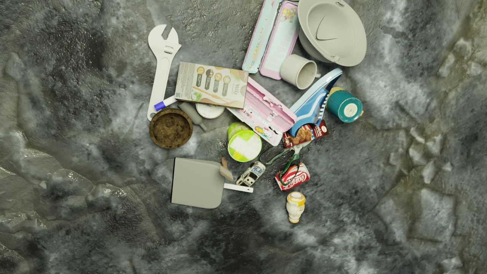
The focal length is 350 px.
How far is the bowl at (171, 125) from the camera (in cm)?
100.2
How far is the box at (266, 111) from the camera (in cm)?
98.2
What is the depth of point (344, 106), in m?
1.020
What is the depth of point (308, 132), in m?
1.087
